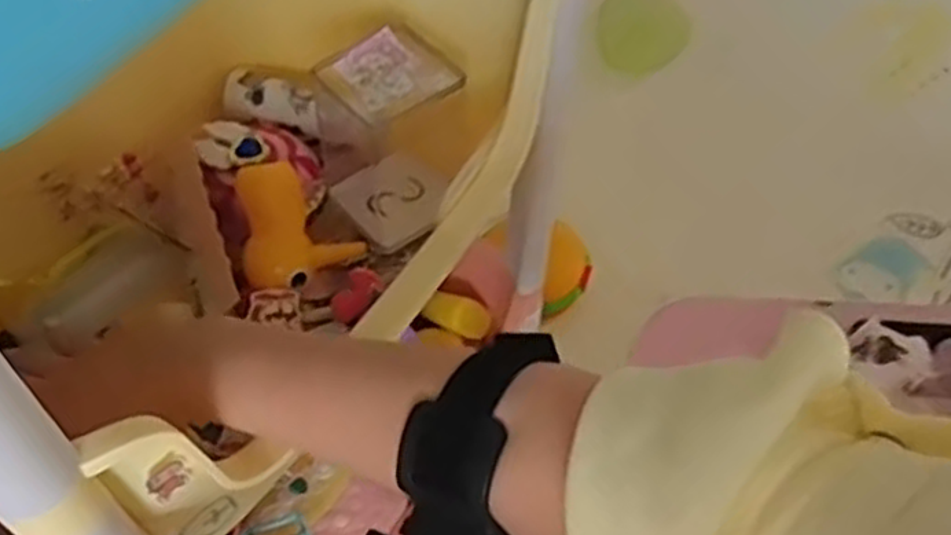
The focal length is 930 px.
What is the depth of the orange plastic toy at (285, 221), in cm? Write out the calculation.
Opposite edges: (242, 248), (367, 247)
True size ≈ 7.4 cm
Size in the image = √((367 - 242)² + (248 - 247)²) = 125 px
Depth = focal length · true size / size in the image = 930 · 7.4 / 125 = 55.1 cm
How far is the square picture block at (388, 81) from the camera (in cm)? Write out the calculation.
Opposite edges: (313, 70), (464, 81)
True size ≈ 8.3 cm
Size in the image = √((464 - 313)² + (81 - 70)²) = 151 px
Depth = focal length · true size / size in the image = 930 · 8.3 / 151 = 51.1 cm
